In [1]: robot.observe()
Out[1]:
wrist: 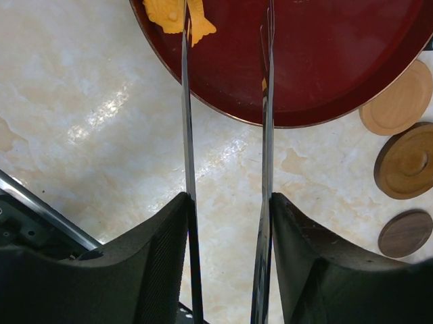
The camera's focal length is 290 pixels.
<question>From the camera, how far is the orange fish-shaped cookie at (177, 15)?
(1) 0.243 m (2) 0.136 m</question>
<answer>(1) 0.243 m</answer>
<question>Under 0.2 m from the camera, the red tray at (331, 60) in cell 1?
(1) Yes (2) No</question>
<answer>(2) No</answer>
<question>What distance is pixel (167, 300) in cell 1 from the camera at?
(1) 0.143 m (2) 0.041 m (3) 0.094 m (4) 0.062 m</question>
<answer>(3) 0.094 m</answer>
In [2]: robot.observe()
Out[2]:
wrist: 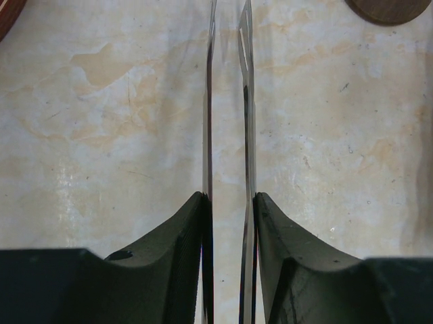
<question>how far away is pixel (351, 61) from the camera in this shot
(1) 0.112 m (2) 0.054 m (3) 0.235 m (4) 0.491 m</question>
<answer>(3) 0.235 m</answer>
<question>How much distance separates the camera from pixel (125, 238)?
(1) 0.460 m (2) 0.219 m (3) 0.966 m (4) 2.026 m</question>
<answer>(2) 0.219 m</answer>
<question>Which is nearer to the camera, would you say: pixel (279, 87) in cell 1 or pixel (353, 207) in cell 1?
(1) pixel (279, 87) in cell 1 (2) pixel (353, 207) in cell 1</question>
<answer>(1) pixel (279, 87) in cell 1</answer>
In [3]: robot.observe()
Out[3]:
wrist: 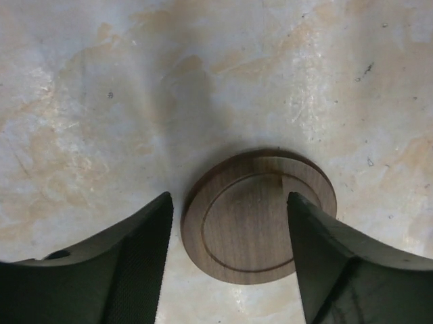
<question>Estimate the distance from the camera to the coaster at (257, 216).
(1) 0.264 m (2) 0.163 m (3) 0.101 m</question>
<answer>(2) 0.163 m</answer>
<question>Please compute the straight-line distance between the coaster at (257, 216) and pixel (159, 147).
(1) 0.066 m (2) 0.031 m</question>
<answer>(1) 0.066 m</answer>
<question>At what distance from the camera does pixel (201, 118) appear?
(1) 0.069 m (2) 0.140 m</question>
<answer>(2) 0.140 m</answer>
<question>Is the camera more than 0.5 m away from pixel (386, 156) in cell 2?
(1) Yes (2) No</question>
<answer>(2) No</answer>
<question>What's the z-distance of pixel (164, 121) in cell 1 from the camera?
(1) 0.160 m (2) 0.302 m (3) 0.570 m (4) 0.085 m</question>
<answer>(2) 0.302 m</answer>
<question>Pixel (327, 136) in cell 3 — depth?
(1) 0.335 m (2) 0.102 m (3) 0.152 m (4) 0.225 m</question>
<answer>(3) 0.152 m</answer>
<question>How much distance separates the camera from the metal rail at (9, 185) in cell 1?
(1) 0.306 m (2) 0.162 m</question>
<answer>(1) 0.306 m</answer>
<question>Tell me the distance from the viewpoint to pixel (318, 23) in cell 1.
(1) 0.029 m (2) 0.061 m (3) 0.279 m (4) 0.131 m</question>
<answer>(3) 0.279 m</answer>
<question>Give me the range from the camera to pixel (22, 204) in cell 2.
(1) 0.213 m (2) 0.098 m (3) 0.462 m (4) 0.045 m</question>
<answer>(1) 0.213 m</answer>
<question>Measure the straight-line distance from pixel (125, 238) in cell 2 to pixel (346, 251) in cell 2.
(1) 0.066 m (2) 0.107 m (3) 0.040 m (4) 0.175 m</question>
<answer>(4) 0.175 m</answer>
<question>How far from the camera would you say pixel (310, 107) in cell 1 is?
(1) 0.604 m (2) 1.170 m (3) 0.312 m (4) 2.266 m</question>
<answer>(3) 0.312 m</answer>
